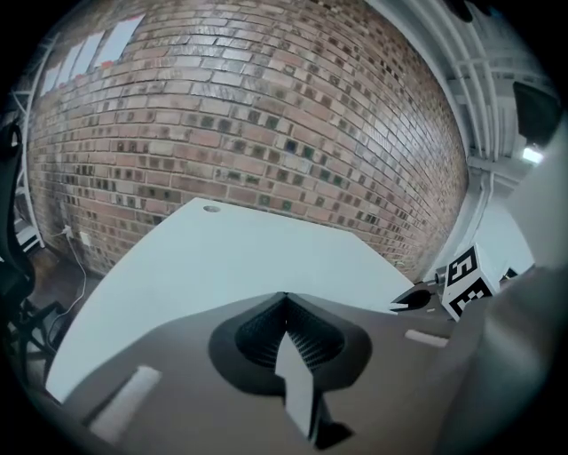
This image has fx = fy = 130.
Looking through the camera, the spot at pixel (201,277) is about 18 centimeters away.
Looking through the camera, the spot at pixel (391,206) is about 75 centimeters away.
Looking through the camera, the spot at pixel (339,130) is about 48 centimeters away.
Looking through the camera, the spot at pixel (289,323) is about 10 centimeters away.
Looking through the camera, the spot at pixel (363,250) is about 51 centimeters away.
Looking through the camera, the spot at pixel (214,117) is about 37 centimeters away.
